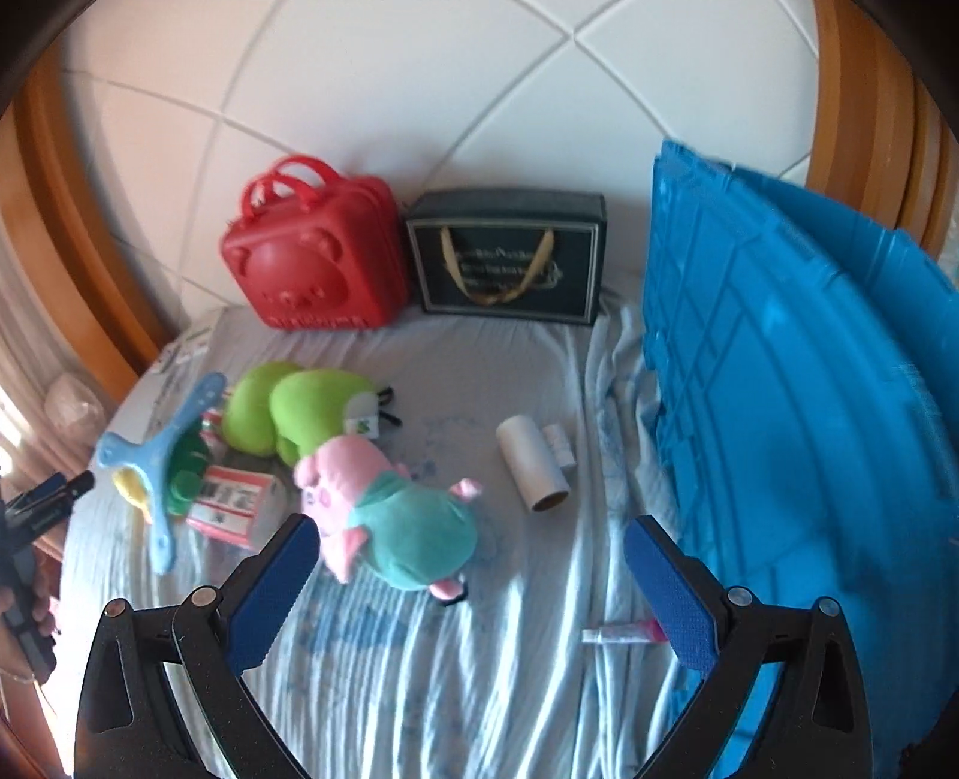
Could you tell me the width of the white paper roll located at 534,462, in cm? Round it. 5 cm
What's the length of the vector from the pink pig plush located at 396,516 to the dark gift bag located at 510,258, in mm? 363 mm
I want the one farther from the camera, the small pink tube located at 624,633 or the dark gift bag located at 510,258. the dark gift bag
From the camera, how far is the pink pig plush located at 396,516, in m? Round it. 0.29 m
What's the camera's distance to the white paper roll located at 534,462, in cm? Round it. 36 cm
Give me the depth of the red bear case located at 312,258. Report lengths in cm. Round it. 45 cm
